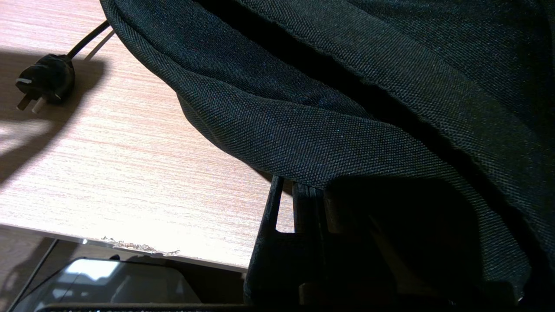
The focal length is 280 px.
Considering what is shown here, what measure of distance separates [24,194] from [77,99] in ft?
0.263

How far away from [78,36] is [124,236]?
0.615 feet

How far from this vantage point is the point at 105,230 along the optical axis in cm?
19.4

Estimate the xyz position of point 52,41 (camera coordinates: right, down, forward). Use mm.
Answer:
(-201, -104, 244)

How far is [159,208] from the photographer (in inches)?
7.92

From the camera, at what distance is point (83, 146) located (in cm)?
21.0

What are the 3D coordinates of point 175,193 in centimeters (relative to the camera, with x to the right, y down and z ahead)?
(-7.6, 2.6, 20.5)

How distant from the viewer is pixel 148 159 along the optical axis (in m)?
0.211

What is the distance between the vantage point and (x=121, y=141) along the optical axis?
0.213 metres

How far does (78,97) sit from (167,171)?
0.099 m

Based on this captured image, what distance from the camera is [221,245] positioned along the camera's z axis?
19.8 centimetres

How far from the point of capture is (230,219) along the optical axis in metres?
0.204

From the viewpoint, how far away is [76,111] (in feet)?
0.717

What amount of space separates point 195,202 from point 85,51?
170 millimetres

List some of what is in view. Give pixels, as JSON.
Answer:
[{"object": "dark fabric bag", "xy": [347, 108]}]
